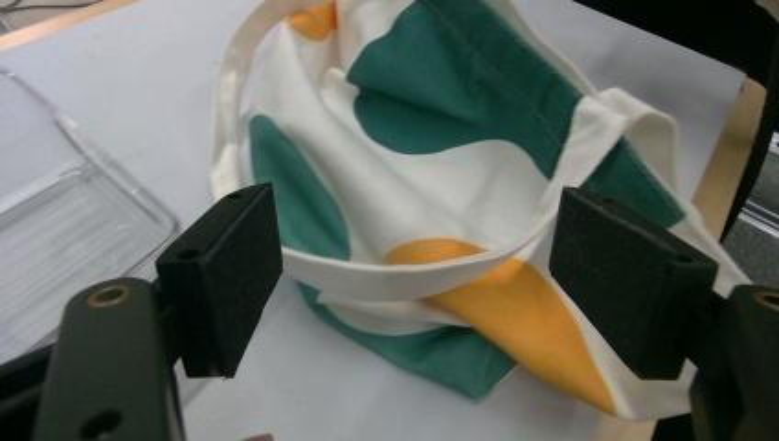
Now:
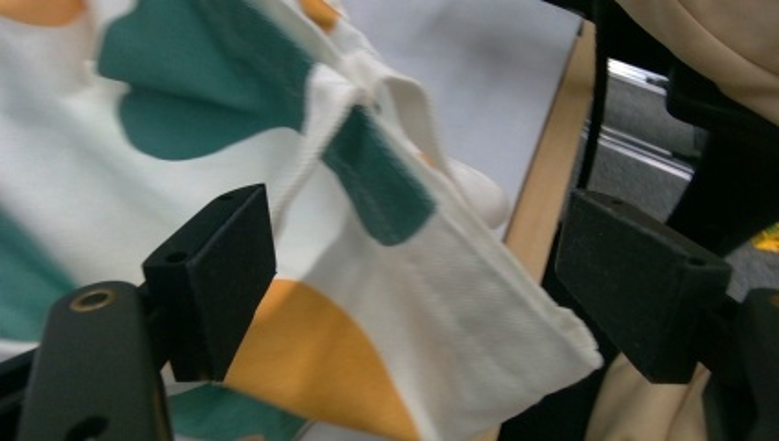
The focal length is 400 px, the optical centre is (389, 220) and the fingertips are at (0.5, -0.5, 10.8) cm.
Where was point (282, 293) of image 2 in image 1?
[514, 268]
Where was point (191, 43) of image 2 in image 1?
[432, 62]
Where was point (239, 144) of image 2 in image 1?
[458, 148]
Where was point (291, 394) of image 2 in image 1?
[524, 345]
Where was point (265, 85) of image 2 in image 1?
[498, 104]
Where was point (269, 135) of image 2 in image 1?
[484, 144]
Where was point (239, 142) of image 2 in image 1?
[458, 147]
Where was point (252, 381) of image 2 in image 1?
[495, 327]
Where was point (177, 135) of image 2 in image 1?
[404, 134]
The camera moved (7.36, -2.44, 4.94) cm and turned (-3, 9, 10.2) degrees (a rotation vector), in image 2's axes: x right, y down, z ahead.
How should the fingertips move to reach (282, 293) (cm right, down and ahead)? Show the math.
Same point in image 1: (514, 268)
Lens distortion: small
Without the rotation = (514, 268) rotated by (3, -9, -10.2) degrees = (452, 229)
Parallax in x = 452 - 282 = 170 px
Pixels from centre = 452 - 389 = 63 px
Depth = (focal length * move right - pixels from centre * move ahead) / parallax = (400 * 7.36 - 63 * 4.94) / 170 = (2944 - 311.22) / 170 = 2632.78 / 170 = 15.5 cm
Right of the camera = (x - centre x) * depth / focal length = (282 - 389) * 15.5 / 400 = -4.1 cm
Down from the camera = (y - centre y) * depth / focal length = (293 - 220) * 15.5 / 400 = 2.8 cm
Offset = (right, down, depth) - fingertips = (-4.1, 2.8, 15.5) - (0.5, -0.5, 10.8) = (-4.6, 3.3, 4.7) cm
If I closed now, would that point be between the fingertips? no
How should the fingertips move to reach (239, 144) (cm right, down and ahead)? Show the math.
Same point in image 1: (458, 148)
Lens distortion: small
Without the rotation = (458, 148) rotated by (3, -9, -10.2) degrees = (380, 122)
Parallax in x = 380 - 239 = 141 px
Pixels from centre = 380 - 389 = -9 px
Depth = (focal length * move right - pixels from centre * move ahead) / parallax = (400 * 7.36 - (-9) * 4.94) / 141 = (2944 - (-44.46)) / 141 = 2988.46 / 141 = 21.2 cm
Right of the camera = (x - centre x) * depth / focal length = (239 - 389) * 21.2 / 400 = -8.0 cm
Down from the camera = (y - centre y) * depth / focal length = (144 - 220) * 21.2 / 400 = -4.0 cm
Offset = (right, down, depth) - fingertips = (-8.0, -4.0, 21.2) - (0.5, -0.5, 10.8) = (-8.5, -3.5, 10.4) cm
If I closed now, would that point be between the fingertips? no
